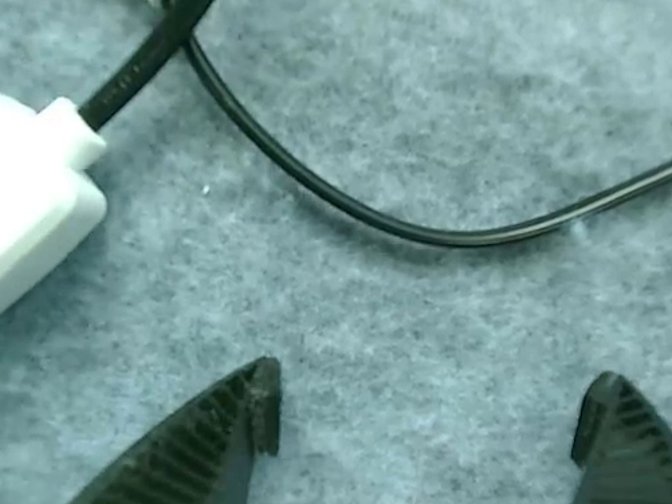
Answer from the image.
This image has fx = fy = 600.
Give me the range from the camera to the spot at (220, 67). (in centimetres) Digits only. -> 11.7
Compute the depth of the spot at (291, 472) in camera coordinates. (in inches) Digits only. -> 4.7
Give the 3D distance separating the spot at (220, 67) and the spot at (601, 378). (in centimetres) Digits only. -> 9.3
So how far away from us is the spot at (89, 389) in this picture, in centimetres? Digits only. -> 11.7
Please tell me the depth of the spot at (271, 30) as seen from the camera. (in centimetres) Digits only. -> 11.7
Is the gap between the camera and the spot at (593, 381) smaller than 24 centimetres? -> yes
